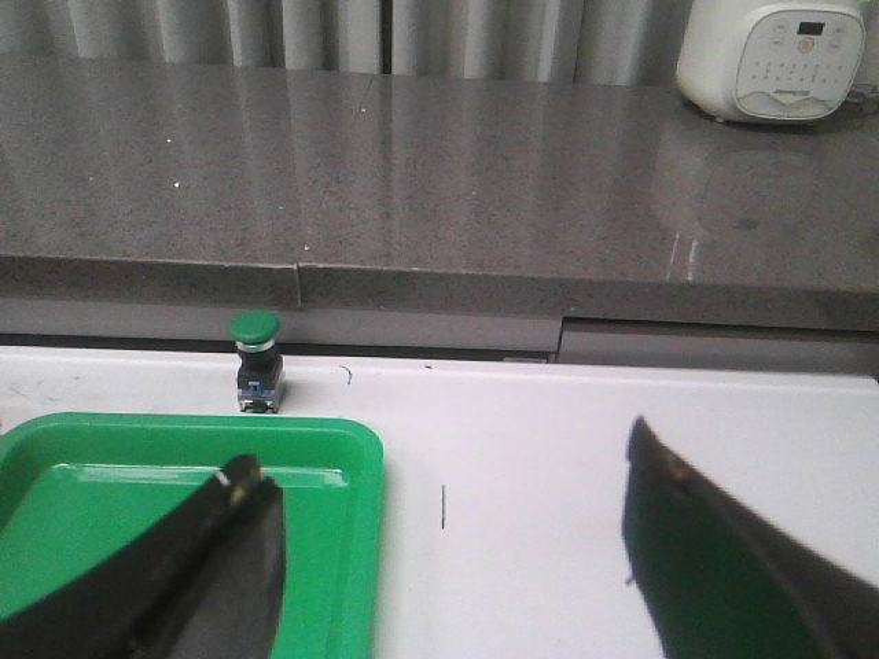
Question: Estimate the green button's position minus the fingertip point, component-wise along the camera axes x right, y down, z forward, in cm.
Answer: (-14.0, -2.1, 39.1)

